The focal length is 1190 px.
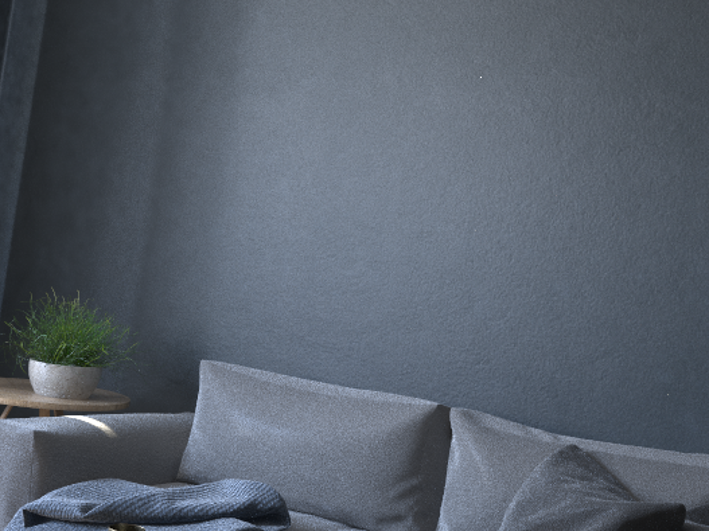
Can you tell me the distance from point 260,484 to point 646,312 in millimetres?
1188

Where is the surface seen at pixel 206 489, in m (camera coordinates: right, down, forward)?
(-0.40, 0.61, 3.31)

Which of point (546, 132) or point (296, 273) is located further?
point (296, 273)

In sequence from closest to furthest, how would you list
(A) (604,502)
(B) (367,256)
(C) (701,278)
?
(A) (604,502) < (C) (701,278) < (B) (367,256)

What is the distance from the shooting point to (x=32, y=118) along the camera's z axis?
4686mm

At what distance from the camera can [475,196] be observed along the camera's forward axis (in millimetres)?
3704

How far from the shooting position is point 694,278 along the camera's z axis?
11.0 feet

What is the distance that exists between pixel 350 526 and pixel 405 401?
388 millimetres

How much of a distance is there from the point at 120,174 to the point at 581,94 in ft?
5.90

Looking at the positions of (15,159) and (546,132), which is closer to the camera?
(546,132)

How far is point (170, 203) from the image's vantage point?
4.31 metres

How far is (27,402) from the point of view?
3.75m

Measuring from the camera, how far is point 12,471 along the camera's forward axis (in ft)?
11.0

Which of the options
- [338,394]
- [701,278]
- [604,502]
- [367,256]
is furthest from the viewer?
[367,256]

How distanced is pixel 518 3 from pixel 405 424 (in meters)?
1.35

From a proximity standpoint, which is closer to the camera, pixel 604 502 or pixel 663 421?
pixel 604 502

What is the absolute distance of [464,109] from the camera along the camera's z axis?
3.74 metres

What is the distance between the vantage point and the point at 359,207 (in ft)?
12.8

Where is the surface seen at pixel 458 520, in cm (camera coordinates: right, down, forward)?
(28, 68, 324)

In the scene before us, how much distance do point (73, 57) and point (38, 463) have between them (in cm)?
186

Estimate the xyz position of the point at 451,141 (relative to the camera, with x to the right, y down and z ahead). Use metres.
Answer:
(0.31, -0.39, 3.76)

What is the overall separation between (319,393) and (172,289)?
2.99ft

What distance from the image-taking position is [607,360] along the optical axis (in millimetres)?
3456
